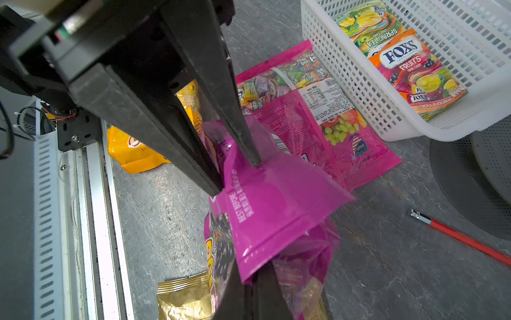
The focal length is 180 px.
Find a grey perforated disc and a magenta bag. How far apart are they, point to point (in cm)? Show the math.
Grey perforated disc: at (444, 155), depth ≈ 30.9 cm
Magenta bag: at (313, 117), depth ≈ 29.5 cm
Gap in the image plane ≈ 24.0 cm
Depth gap = 30.9 - 29.5 = 1.4 cm
Straight-line distance = √(gap in the image plane² + depth gap²) = √(24.0² + 1.4²) = 24.0 cm
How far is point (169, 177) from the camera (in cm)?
30.5
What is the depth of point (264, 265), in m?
0.074
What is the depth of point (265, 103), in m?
0.297
